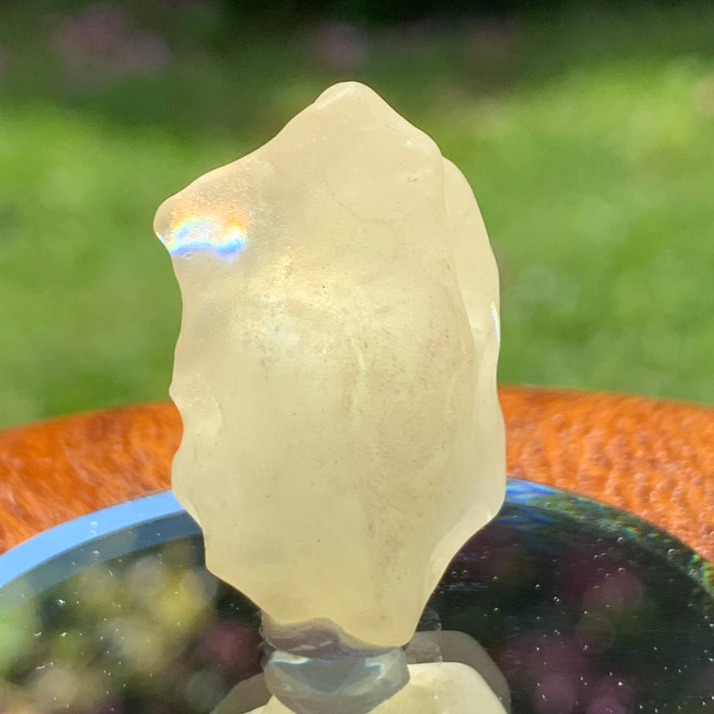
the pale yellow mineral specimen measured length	1.2 inches
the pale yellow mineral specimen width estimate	0.7 inches
